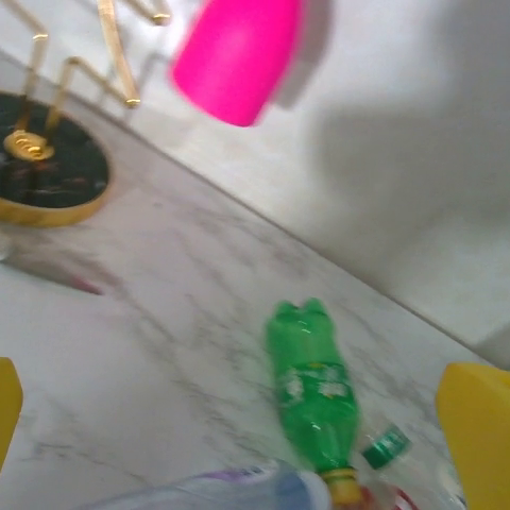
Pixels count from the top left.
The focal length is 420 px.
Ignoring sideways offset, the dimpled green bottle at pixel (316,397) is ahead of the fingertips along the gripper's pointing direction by 15.0cm.
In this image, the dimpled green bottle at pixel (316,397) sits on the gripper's right.
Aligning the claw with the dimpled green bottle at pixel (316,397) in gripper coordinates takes 6.5cm right and 17.5cm down.
